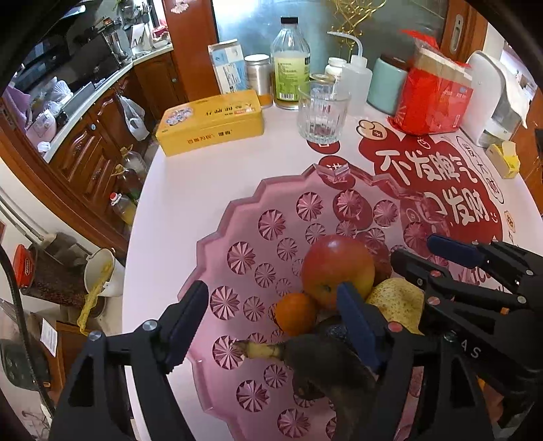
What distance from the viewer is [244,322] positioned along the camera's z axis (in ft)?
0.559

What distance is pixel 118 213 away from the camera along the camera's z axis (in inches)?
39.32

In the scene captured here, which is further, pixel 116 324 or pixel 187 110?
pixel 116 324

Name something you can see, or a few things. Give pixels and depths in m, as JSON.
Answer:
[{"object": "orange", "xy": [295, 312], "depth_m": 0.164}, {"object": "red-yellow apple", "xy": [336, 268], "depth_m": 0.156}, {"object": "pink faceted tray", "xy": [238, 210], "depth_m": 0.183}, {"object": "yellow pear", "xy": [397, 305], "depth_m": 0.130}, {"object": "dark banana", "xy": [322, 360], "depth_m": 0.110}]

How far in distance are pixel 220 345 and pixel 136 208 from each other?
4.150 feet

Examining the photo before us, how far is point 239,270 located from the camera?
7.19 inches

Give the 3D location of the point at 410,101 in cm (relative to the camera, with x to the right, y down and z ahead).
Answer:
(26.9, -24.6, 27.5)

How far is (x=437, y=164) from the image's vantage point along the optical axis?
0.296 m

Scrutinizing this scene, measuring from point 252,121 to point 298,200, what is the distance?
0.186m

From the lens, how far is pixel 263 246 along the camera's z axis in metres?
0.198

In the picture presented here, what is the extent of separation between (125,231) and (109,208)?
0.194 meters

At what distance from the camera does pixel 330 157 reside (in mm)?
301

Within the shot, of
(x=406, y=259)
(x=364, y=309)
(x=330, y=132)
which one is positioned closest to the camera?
(x=364, y=309)

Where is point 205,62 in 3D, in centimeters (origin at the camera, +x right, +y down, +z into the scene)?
(-13.5, -35.0, 31.5)

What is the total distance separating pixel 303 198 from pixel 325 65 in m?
0.393

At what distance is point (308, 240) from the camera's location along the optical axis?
0.697 feet

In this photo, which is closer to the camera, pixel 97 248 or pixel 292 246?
pixel 292 246

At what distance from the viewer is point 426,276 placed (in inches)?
3.96
